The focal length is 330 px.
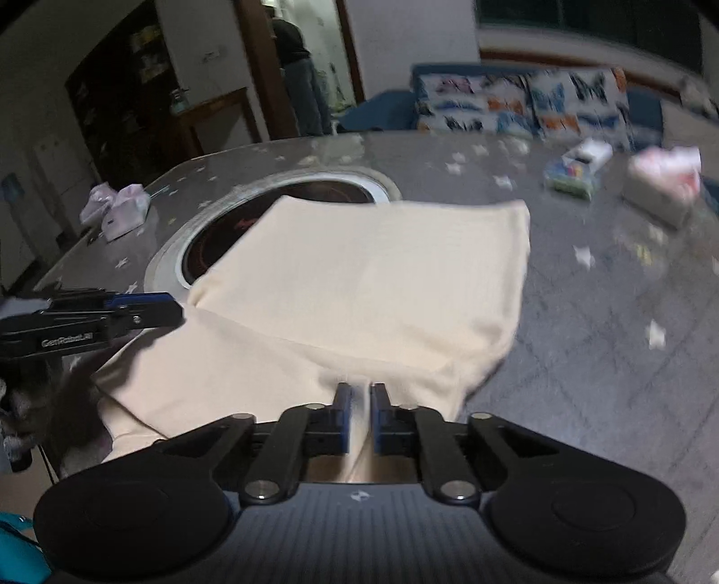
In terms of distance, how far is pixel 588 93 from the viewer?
1167 millimetres

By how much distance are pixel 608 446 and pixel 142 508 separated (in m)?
0.197

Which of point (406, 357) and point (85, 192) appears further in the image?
point (85, 192)

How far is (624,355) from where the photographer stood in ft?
0.541

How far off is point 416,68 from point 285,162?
1.644 meters

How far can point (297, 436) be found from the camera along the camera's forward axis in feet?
0.260

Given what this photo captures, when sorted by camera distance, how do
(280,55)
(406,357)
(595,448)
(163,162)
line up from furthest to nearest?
(163,162)
(280,55)
(406,357)
(595,448)

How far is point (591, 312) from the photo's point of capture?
0.641 ft

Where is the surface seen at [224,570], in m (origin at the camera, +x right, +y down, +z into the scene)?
(-0.019, 0.038, 0.035)

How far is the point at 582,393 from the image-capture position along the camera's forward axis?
0.157 metres

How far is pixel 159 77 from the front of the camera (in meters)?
2.160

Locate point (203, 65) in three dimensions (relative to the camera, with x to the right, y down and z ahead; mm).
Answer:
(-1270, -2012, 1968)

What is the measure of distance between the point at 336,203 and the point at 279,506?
0.367 m

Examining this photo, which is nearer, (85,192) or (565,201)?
(565,201)

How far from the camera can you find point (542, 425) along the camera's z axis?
15.2 cm

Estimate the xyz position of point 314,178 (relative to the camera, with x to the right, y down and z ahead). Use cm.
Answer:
(-6.3, -19.1, 45.2)

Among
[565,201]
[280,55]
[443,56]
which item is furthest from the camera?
[280,55]

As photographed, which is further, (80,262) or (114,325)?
(80,262)

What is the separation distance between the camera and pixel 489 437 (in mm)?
71

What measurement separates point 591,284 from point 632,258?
7.2 cm

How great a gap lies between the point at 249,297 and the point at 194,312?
4.8 centimetres

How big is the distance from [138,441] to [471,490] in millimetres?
194

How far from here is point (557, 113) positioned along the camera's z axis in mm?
1303
